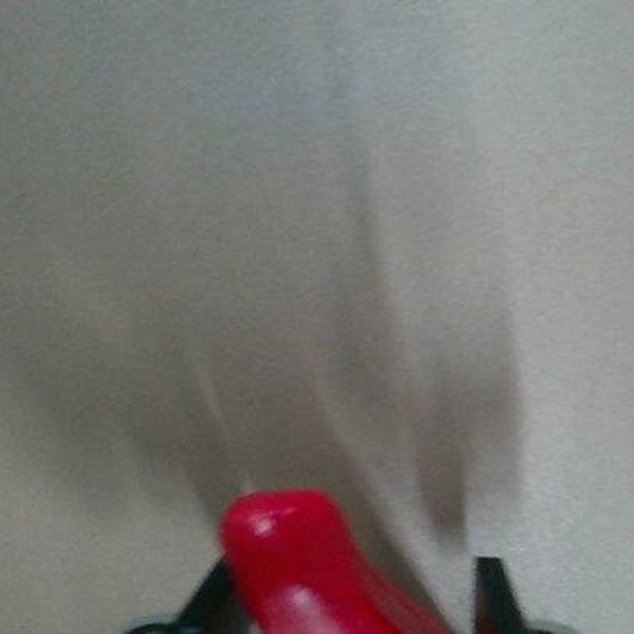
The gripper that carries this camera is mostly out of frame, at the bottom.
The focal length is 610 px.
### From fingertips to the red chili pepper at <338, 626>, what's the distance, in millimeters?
34

